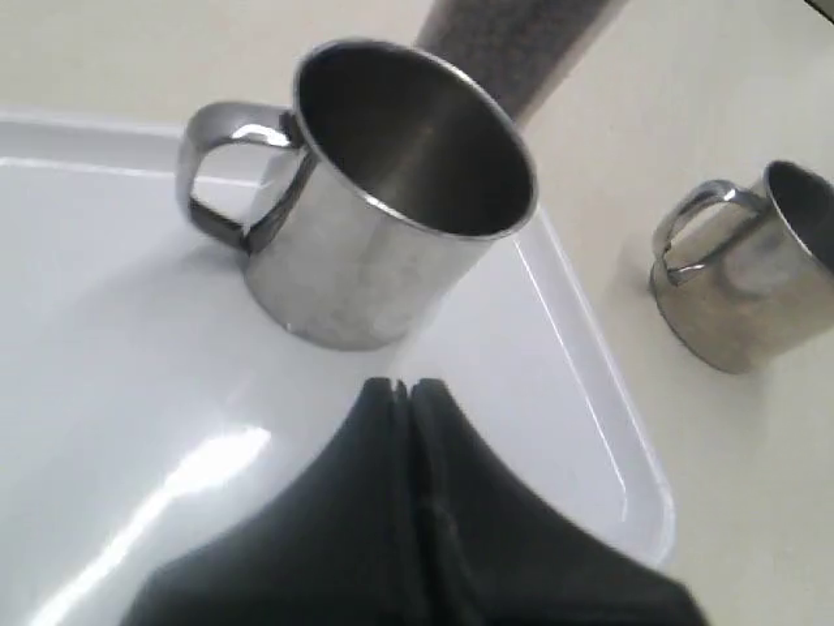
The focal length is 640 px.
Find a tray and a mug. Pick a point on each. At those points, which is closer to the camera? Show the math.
Tray: pixel (163, 410), depth ≈ 20.6 cm
Mug: pixel (415, 175), depth ≈ 24.9 cm
Compare the depths: 20.6 < 24.9
Closer to the camera: tray
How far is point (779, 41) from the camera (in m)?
0.71
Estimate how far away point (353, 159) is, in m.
0.24
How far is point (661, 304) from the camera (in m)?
0.35
